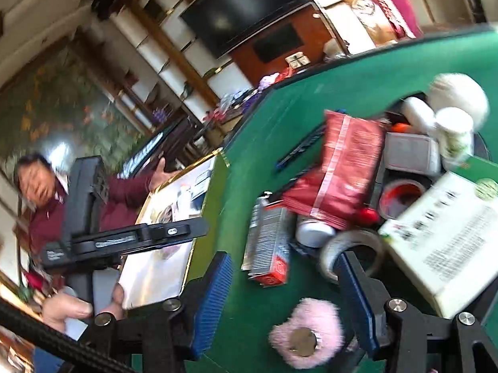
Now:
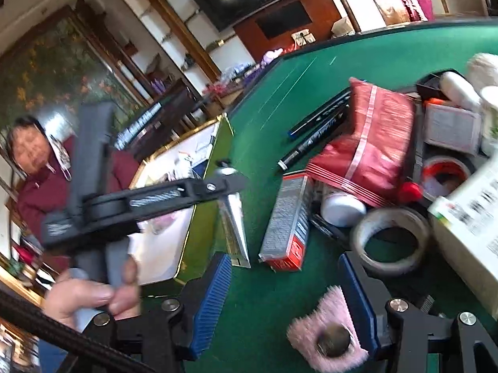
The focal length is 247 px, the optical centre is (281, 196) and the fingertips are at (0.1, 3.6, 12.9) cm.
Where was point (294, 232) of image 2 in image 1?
[276, 253]
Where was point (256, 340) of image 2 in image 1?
[244, 343]
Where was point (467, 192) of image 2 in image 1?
[413, 213]
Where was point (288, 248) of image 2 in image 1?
[272, 266]
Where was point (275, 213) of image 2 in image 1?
[261, 238]
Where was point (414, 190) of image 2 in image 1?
[369, 215]
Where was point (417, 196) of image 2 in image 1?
[373, 219]
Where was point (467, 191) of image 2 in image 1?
[413, 212]
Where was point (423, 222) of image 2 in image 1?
[380, 240]
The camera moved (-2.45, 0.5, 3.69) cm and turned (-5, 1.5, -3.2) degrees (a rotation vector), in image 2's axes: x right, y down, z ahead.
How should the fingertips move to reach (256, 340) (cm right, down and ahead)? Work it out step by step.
Same point in image 1: (244, 343)
Lens distortion: too large to triangulate
Depth ≈ 17.3 cm
Right of the camera ≈ -2.0 cm
Down from the camera ≈ 11.5 cm
Offset = (right, down, depth) − fingertips = (-2.0, 11.5, 17.3) − (0.1, 3.6, 12.9) = (-2.1, 7.9, 4.4) cm
Between the fingers? no
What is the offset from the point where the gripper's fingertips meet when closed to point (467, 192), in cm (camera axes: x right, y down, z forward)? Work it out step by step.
Same point in image 1: (413, 213)
Lens distortion: too large to triangulate
Depth ≈ 11.1 cm
Right of the camera ≈ 10.5 cm
Down from the camera ≈ -0.3 cm
Offset = (right, down, depth) − fingertips = (10.5, -0.3, 11.1) − (0.1, 3.6, 12.9) = (10.4, -3.9, -1.8) cm
Between the fingers? no
